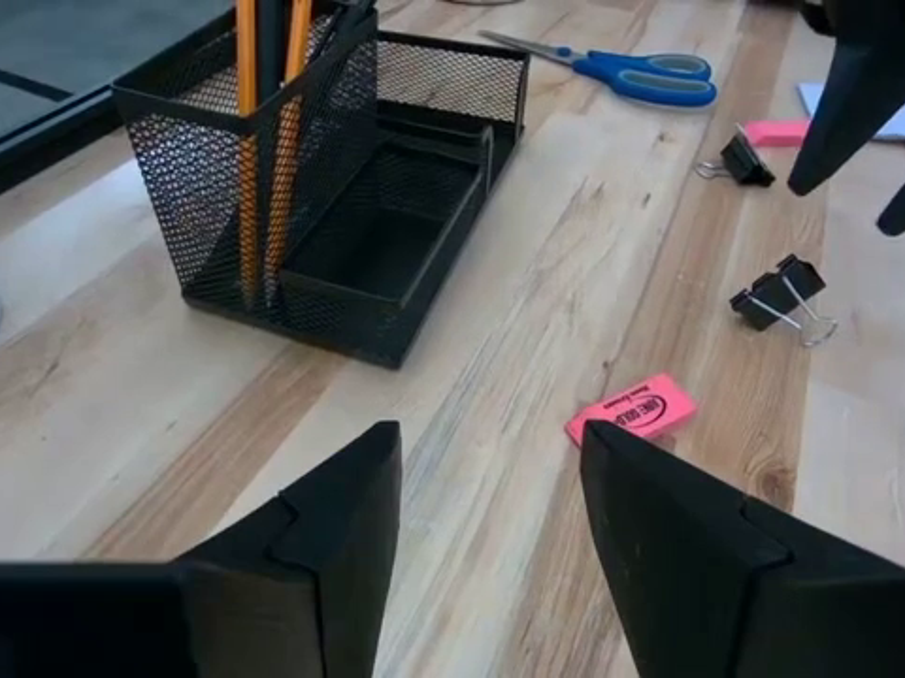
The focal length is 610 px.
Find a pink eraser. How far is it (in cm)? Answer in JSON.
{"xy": [651, 405], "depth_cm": 23.7}
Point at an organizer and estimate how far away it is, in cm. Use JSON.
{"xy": [400, 112], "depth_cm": 38.7}
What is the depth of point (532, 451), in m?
0.229
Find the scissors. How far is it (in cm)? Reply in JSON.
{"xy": [658, 78], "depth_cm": 42.4}
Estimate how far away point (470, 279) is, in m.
0.293
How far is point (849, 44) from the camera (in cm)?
23.7
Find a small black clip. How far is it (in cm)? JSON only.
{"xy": [785, 289], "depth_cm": 26.2}
